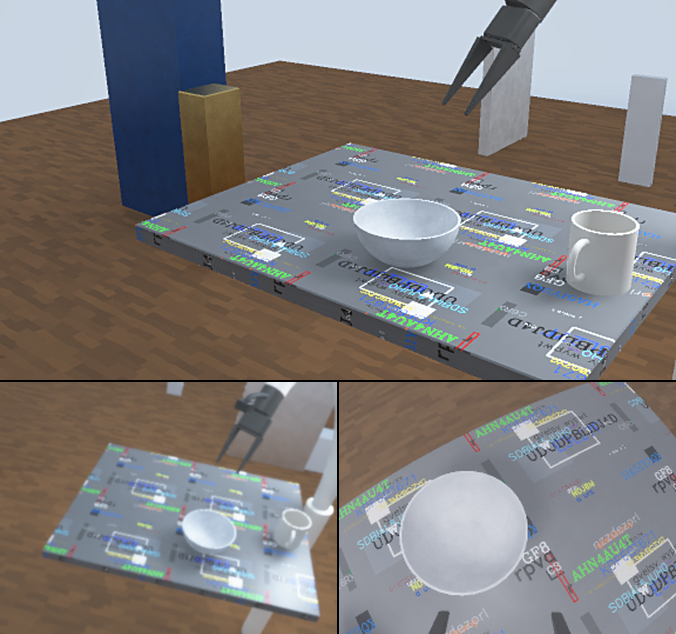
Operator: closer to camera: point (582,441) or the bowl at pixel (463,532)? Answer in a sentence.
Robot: Point (582,441) and the bowl at pixel (463,532) differ in depth, and the closer of them is the bowl at pixel (463,532).
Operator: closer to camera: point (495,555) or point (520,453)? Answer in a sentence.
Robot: Point (495,555) and point (520,453) differ in depth, and the closer of them is point (495,555).
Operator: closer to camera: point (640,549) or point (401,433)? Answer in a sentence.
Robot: Point (640,549) and point (401,433) differ in depth, and the closer of them is point (640,549).
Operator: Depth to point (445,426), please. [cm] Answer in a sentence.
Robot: In this image, the depth of point (445,426) is roughly 147.6 centimetres.
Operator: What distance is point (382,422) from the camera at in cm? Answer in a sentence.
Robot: Along the camera's viewing axis, point (382,422) is 149.7 centimetres out.
